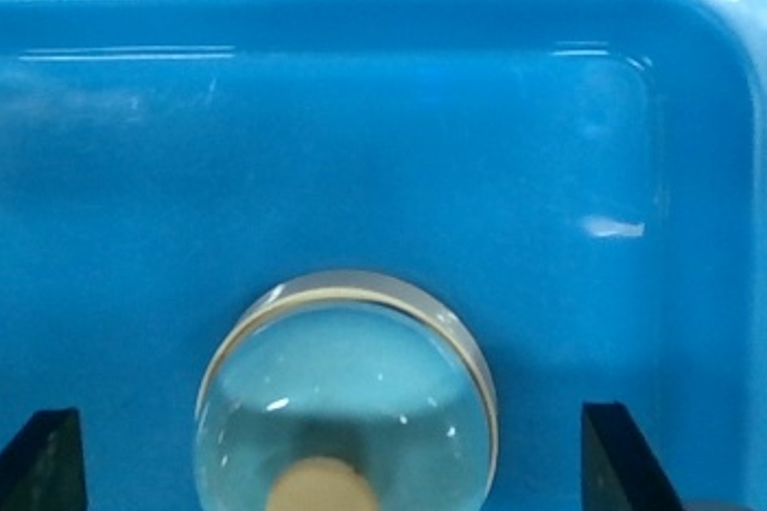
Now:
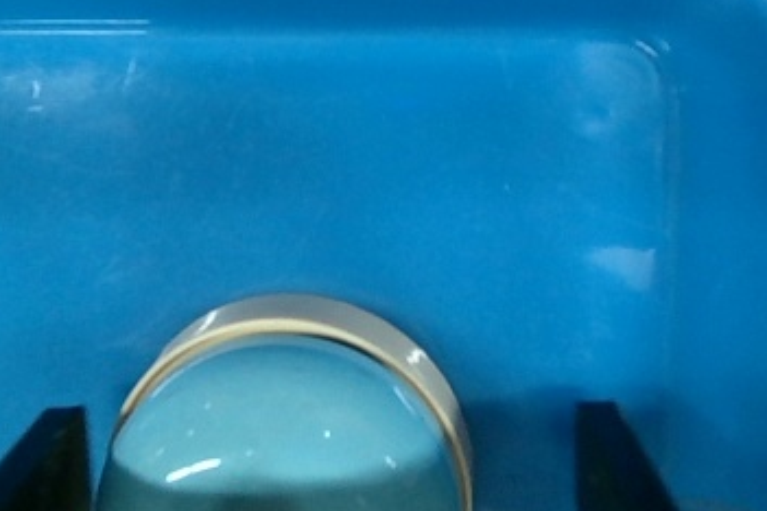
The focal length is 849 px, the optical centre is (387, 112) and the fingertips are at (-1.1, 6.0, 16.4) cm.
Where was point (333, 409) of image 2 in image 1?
[383, 357]
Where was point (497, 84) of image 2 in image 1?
[513, 94]
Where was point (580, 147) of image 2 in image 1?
[583, 146]
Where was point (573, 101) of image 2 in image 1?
[577, 108]
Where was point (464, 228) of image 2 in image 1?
[488, 213]
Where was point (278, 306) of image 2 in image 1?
[335, 278]
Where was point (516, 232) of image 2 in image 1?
[532, 216]
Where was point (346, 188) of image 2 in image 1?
[389, 181]
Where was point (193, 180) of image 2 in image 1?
[264, 176]
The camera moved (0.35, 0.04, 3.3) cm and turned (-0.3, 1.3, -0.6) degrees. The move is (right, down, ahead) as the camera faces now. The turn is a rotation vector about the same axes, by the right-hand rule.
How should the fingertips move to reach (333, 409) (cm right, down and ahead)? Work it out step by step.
Match in image 1: (383, 357)
Lens distortion: small
Without the rotation = (383, 357) rotated by (0.3, -1.3, 0.6) degrees = (361, 352)
Shift in y = 352 - 409 = -57 px
Pixels from centre = 352 - 112 = 240 px
Depth = (focal length * move down - pixels from centre * move ahead) / shift = (849 * 0.04 - 240 * 3.3) / (-57) = (33.96 - 792) / (-57) = -758.04 / (-57) = 13.3 cm
Right of the camera = (x - centre x) * depth / focal length = (333 - 387) * 13.3 / 849 = -0.8 cm
Down from the camera = (y - centre y) * depth / focal length = (409 - 112) * 13.3 / 849 = 4.7 cm
From the fingertips = (right, down, depth) - fingertips = (-0.8, 4.7, 13.3) - (-1.1, 6.0, 16.4) = (0.3, -1.3, -3.1) cm
Would closing now pinch that exact spot? maybe
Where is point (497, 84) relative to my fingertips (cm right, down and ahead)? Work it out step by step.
Match in image 1: (513, 94)
Lens distortion: small
Without the rotation = (513, 94) rotated by (0.3, -1.3, 0.6) degrees = (494, 91)
Shift in y = 91 - 84 = 7 px, too small to triangulate
Depth ~ 14.8 cm
Right of the camera = (x - centre x) * depth / focal length = (497 - 387) * 14.8 / 849 = 1.9 cm
Down from the camera = (y - centre y) * depth / focal length = (84 - 112) * 14.8 / 849 = -0.5 cm
From the fingertips = (right, down, depth) - fingertips = (1.9, -0.5, 14.8) - (-1.1, 6.0, 16.4) = (3.0, -6.5, -1.6) cm
Would closing now pinch that exact spot? no
